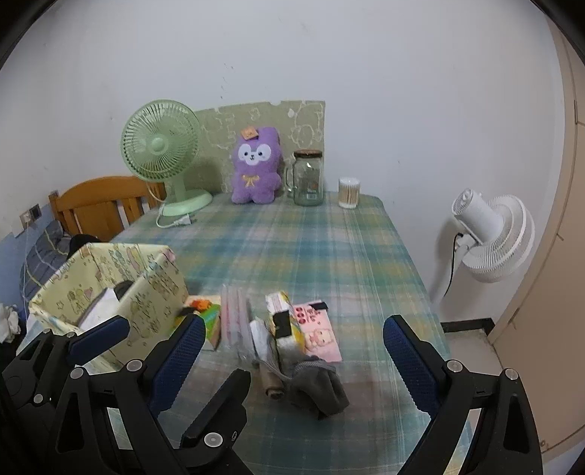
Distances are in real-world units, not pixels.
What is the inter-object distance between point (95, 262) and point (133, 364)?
0.342 m

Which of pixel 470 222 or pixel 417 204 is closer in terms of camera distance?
pixel 470 222

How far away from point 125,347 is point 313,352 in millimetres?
193

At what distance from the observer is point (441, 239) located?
2.333 feet

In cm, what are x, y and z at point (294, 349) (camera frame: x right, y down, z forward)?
(0.1, 10.1, 19.3)

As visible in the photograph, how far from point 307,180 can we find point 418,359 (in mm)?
524

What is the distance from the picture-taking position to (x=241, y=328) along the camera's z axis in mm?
226

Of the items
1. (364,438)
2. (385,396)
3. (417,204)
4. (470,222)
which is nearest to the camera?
(364,438)

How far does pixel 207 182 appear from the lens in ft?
2.336

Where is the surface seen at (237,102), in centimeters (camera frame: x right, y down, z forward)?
(-16.0, -39.5, 58.1)

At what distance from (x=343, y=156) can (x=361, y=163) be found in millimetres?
57

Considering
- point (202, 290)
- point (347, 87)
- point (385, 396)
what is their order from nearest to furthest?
point (385, 396)
point (202, 290)
point (347, 87)

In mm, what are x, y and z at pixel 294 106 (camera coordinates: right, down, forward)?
(5, -368, 577)

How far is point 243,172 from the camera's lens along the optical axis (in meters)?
0.588

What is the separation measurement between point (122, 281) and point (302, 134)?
1.860ft

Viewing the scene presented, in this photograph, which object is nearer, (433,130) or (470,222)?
(470,222)

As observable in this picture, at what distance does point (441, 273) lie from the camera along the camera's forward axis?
778 mm

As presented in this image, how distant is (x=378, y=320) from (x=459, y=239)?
478 mm

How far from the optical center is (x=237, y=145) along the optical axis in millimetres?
597

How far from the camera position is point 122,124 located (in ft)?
2.005

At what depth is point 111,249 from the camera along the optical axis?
0.855ft

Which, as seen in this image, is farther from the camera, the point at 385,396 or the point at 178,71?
the point at 178,71

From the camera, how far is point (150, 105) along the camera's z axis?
16.01 inches
